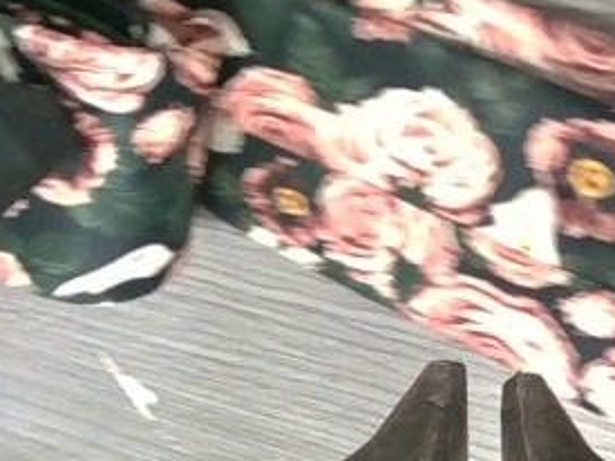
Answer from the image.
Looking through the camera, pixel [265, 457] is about 26.6 cm away.
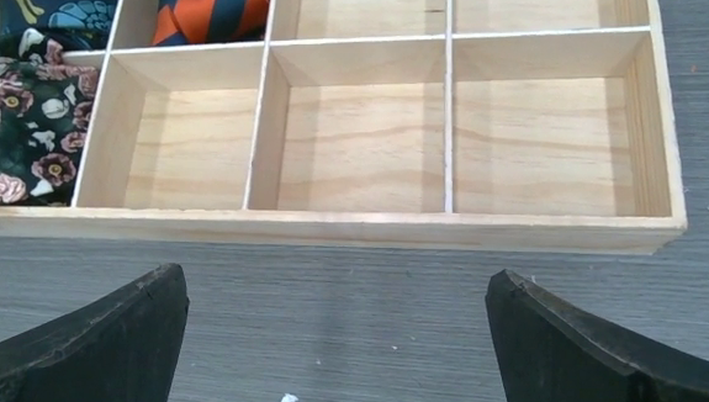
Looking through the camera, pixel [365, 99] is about 35.7 cm away.
